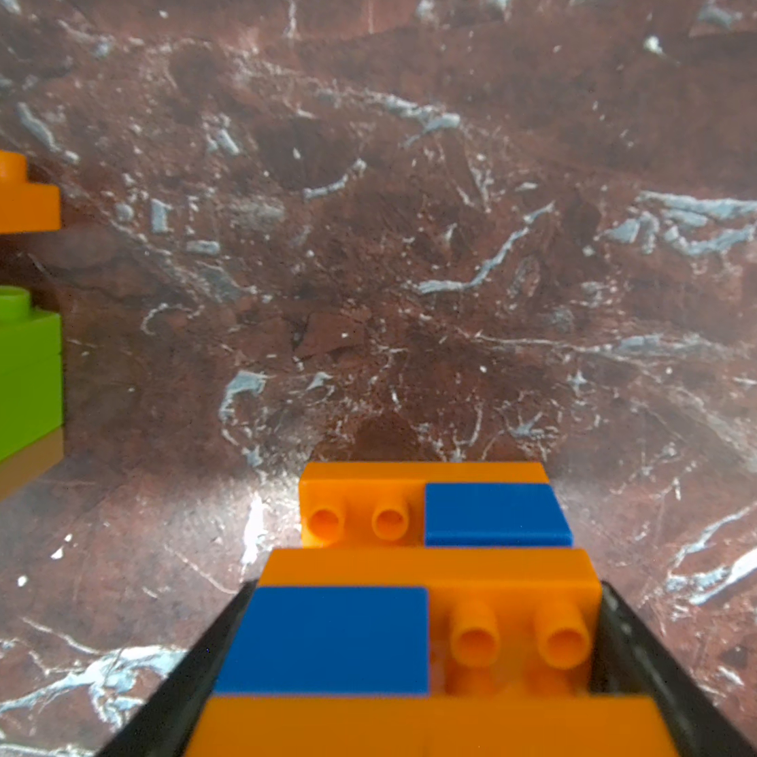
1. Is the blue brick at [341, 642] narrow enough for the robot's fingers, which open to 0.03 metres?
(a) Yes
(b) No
(a)
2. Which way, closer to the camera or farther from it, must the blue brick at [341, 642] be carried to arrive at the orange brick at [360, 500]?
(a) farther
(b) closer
(a)
